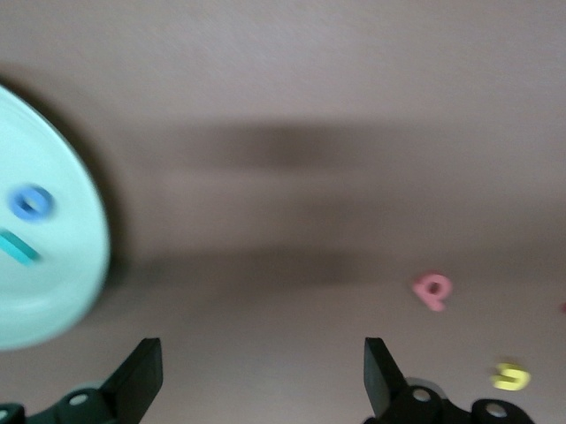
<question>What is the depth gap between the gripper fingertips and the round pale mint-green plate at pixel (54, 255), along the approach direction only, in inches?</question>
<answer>about 3.2 in</answer>
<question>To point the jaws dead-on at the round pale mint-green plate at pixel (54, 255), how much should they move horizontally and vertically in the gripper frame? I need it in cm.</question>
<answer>left 15.6 cm, up 2.7 cm</answer>
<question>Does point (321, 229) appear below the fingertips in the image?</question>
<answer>no</answer>
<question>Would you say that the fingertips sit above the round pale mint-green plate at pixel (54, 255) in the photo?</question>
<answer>no</answer>
